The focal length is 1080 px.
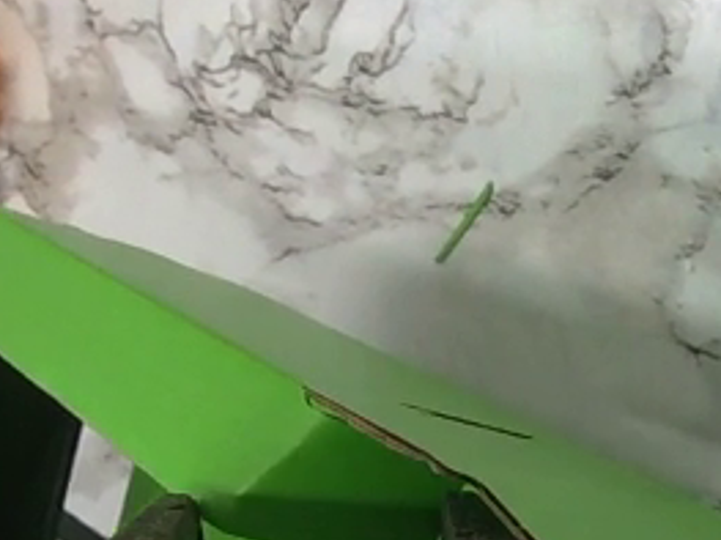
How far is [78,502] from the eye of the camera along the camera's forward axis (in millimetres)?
471

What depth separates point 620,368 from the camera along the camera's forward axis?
0.814 feet

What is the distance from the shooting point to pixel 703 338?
0.759 ft

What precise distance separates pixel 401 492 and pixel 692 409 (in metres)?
0.109

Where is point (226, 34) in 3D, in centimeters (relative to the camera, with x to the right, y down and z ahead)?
(-4.2, -7.3, 34.6)

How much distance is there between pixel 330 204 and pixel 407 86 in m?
0.046

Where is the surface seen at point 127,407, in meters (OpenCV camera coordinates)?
(-0.036, 0.021, 0.166)

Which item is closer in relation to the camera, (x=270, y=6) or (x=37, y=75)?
(x=270, y=6)

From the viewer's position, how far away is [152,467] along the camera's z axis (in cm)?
15.6

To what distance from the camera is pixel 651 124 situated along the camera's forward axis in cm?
23.6

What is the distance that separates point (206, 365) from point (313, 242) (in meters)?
0.167

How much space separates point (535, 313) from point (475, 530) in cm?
14.6

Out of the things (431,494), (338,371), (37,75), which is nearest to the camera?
(431,494)

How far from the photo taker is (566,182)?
254 millimetres

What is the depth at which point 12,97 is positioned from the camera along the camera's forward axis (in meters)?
0.463

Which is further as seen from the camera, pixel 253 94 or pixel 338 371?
pixel 253 94

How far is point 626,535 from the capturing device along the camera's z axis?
172mm

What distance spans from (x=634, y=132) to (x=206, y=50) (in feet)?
0.537

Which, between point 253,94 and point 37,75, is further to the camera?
point 37,75

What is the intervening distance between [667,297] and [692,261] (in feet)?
0.033

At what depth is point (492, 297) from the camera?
10.85 inches

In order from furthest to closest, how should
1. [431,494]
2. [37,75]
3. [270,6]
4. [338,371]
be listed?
1. [37,75]
2. [270,6]
3. [338,371]
4. [431,494]

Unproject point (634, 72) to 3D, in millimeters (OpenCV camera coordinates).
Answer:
(59, -42, 238)
